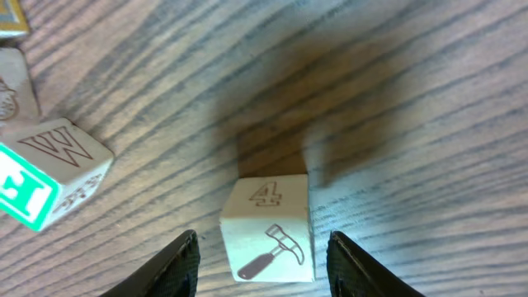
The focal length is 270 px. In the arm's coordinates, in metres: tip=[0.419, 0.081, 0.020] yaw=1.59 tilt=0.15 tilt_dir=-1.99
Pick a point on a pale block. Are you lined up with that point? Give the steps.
Pale block: at (265, 217)
Going straight down, the gripper lands at: (261, 245)
Error right in the picture ~ 0.002 m
Error up in the picture ~ 0.015 m
Picture right, in the arm's axes = (cos(yaw), sin(yaw)) = (cos(1.59), sin(1.59)) = (-0.019, 1.000)
Picture up, in the arm's axes = (-sin(yaw), cos(yaw)) = (-1.000, -0.019)
Move = error right * picture right + error up * picture up = 0.002 * (-0.019, 1.000) + 0.015 * (-1.000, -0.019) = (-0.015, 0.002) m
Target = tip + move = (0.419, 0.081) + (-0.015, 0.002) = (0.404, 0.083) m
Length of the move = sqrt((-0.015)**2 + 0.002**2) = 0.015 m
Lined up (within 0.02 m)? 0.015 < 0.02, so yes
